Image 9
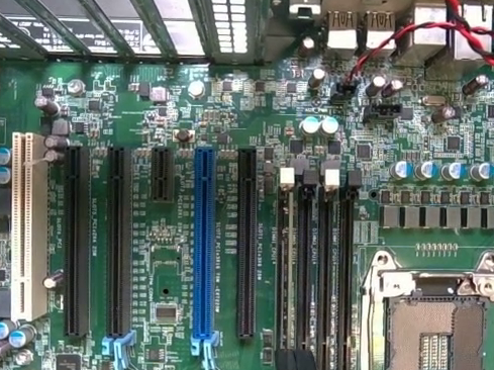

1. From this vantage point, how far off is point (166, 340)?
approximately 19.4 cm
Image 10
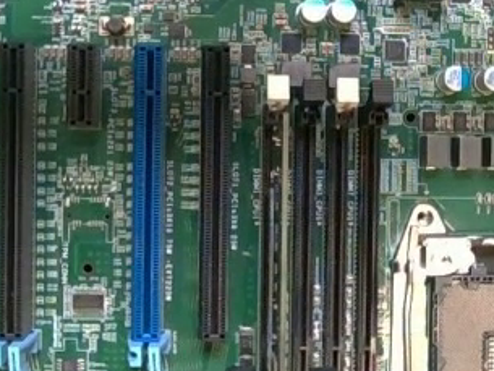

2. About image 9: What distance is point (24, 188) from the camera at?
approximately 18.6 cm
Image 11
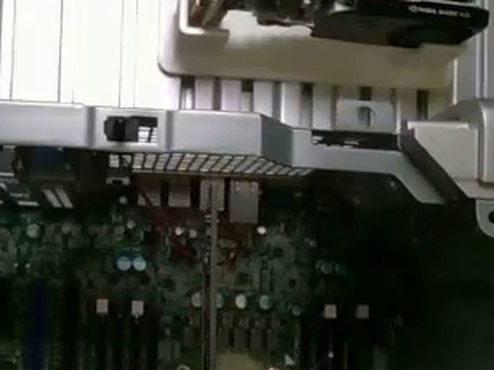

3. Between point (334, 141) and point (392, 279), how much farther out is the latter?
approximately 10.9 cm
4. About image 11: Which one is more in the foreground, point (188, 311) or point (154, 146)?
point (154, 146)
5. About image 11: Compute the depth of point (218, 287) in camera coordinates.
approximately 38.7 cm
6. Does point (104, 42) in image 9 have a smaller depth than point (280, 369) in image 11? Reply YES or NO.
YES
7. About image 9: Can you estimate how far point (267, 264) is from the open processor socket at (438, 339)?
approximately 9.5 cm
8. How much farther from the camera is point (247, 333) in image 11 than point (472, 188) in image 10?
17.4 cm
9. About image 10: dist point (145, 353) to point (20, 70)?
approximately 9.4 cm
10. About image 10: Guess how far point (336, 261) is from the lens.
approximately 20.7 cm
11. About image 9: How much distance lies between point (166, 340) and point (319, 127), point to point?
approximately 13.0 cm
